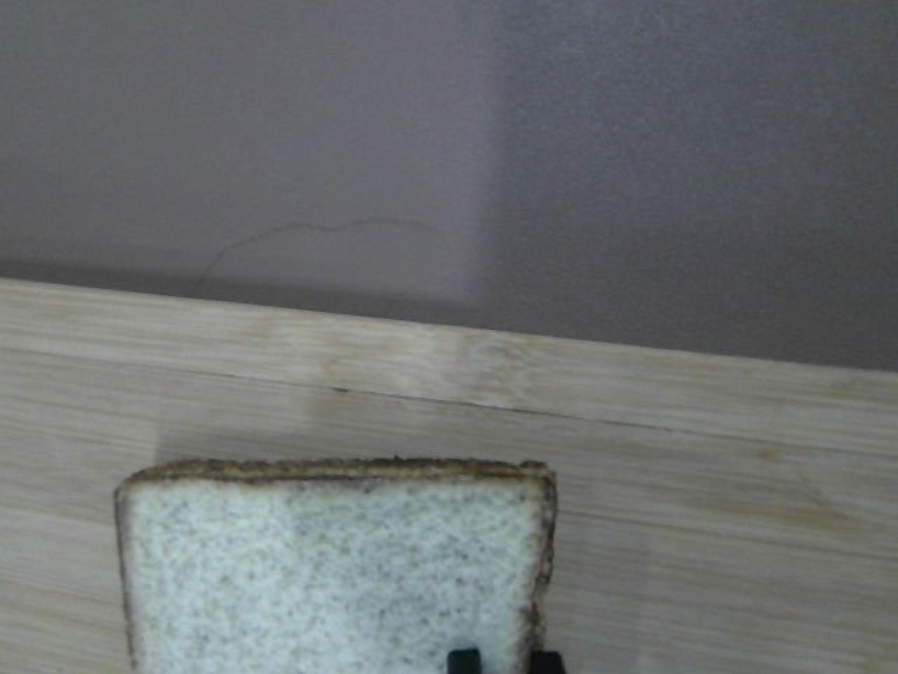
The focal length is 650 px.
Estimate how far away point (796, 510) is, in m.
0.145
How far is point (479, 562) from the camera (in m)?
0.138
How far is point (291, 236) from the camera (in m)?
0.186
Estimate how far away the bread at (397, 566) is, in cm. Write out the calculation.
True size ≈ 9.6 cm
Opposite edges: (121, 566), (550, 566)
Size in pixels = 550 − 121 = 429 px
Distance from the camera = focal length × true size ÷ size in pixels = 650 × 9.6 ÷ 429 = 14.5 cm
